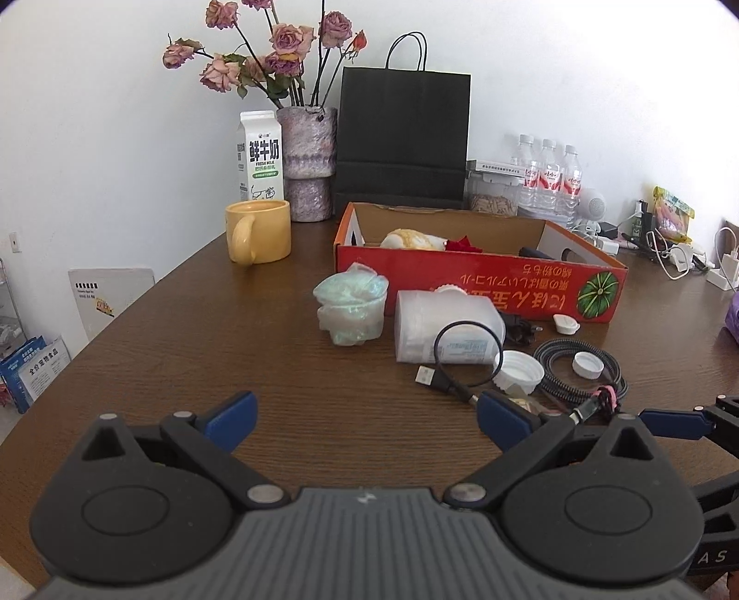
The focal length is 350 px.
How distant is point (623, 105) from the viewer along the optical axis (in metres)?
0.596

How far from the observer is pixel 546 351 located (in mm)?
273

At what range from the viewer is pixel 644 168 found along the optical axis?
665 mm

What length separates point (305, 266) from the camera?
462 millimetres

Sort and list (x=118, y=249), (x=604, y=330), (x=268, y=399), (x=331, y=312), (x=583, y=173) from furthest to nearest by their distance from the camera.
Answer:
(x=118, y=249) > (x=583, y=173) > (x=604, y=330) > (x=331, y=312) > (x=268, y=399)

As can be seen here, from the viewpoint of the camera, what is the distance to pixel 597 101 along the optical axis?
0.606 m

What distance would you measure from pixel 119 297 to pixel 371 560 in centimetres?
117.6

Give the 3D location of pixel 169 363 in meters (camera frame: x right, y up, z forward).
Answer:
(-0.168, -0.047, 0.257)

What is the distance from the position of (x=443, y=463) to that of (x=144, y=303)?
36.4 cm

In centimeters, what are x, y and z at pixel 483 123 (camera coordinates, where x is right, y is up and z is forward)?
(26.4, 42.0, 67.1)

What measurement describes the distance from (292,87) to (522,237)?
504mm

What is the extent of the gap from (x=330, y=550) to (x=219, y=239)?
1.998 ft

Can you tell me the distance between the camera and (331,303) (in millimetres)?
272

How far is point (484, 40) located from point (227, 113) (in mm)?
624

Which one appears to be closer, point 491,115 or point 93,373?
point 93,373

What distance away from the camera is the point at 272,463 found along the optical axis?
18.1cm

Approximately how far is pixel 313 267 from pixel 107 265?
0.856 m

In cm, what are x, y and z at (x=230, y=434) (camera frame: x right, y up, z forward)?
(-4.7, -4.3, 10.6)

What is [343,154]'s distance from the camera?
62.5cm

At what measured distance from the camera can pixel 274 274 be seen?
43.1 cm

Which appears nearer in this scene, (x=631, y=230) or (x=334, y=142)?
(x=334, y=142)

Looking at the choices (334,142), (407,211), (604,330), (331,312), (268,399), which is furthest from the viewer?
(334,142)

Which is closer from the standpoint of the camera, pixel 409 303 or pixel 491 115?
pixel 409 303
